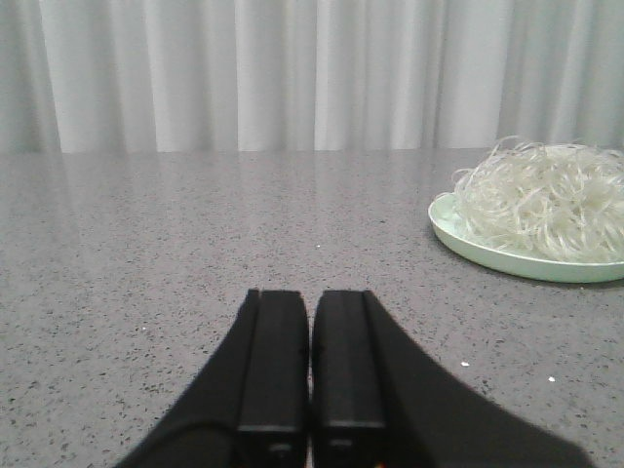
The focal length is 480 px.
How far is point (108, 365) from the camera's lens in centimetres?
26.7

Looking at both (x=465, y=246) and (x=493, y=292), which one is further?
(x=465, y=246)

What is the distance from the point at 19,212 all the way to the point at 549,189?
1.698 ft

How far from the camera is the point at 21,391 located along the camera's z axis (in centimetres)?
24.7

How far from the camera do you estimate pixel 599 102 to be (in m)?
0.809

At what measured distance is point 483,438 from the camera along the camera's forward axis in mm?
62

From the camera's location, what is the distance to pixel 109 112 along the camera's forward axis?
789mm

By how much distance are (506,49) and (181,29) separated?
0.506 m

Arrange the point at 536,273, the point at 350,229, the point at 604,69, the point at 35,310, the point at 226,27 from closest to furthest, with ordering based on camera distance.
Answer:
the point at 35,310
the point at 536,273
the point at 350,229
the point at 226,27
the point at 604,69

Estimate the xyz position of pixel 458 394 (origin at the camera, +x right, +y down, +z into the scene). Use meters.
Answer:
(0.022, 0.028, 0.073)

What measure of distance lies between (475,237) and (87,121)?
0.652 metres

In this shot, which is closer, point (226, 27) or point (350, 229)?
point (350, 229)

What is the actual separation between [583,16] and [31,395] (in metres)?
0.849

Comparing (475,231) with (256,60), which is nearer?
(475,231)

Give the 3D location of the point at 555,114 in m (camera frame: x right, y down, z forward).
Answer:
(0.402, -0.162, 0.799)

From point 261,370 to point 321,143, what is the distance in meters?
0.729

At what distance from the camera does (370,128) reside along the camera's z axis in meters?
0.828

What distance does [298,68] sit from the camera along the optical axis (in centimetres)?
77.4

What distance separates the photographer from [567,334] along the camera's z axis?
29.2 cm

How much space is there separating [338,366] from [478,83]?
2.549 ft

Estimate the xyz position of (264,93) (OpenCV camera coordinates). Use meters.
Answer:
(-0.078, -0.193, 0.775)

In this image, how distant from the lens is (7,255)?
1.328 ft

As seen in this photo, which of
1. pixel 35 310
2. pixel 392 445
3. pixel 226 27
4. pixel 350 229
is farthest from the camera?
pixel 226 27
